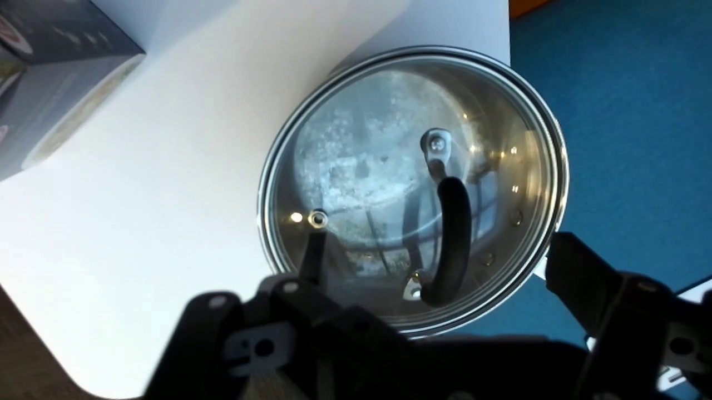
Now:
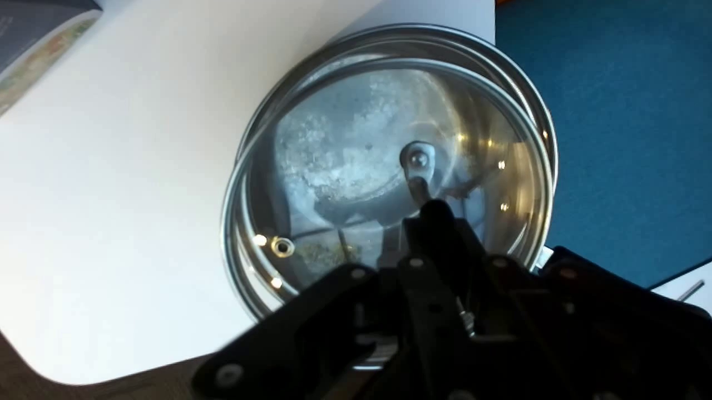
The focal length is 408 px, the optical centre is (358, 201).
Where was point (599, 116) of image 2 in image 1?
[614, 127]
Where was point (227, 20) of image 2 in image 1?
[257, 57]
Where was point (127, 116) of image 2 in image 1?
[165, 147]
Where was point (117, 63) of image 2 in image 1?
[157, 99]
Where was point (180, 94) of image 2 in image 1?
[214, 126]
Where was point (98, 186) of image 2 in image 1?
[138, 213]
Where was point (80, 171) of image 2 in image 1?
[122, 199]
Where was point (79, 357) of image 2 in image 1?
[119, 372]
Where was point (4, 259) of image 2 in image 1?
[53, 281]
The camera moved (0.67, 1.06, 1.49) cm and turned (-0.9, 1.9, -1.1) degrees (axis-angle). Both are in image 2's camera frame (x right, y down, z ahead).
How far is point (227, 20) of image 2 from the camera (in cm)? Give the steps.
Match in image 1: (257, 57)
Lens distortion: small
With the camera's turn undone = (257, 57) rotated by (0.9, -1.9, 1.1) degrees = (245, 46)
Disparity in y = 46 - 20 = 26 px
Pixels from centre = 46 - 201 = -155 px
Depth = (focal length * move down - pixels from centre * move ahead) / disparity = (408 * 1.06 - (-155) * 1.49) / 26 = (432.48 - (-230.95)) / 26 = 663.43 / 26 = 25.5 cm
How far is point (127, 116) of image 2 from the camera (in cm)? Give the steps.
Match in image 1: (165, 147)
Lens distortion: small
With the camera's turn undone = (165, 147) rotated by (0.9, -1.9, 1.1) degrees = (149, 136)
Disparity in x = 149 - 127 = 22 px
Pixels from centre = 149 - 358 = -209 px
Depth = (focal length * move right - pixels from centre * move ahead) / disparity = (408 * 0.67 - (-209) * 1.49) / 22 = (273.36 - (-311.41)) / 22 = 584.77 / 22 = 26.6 cm
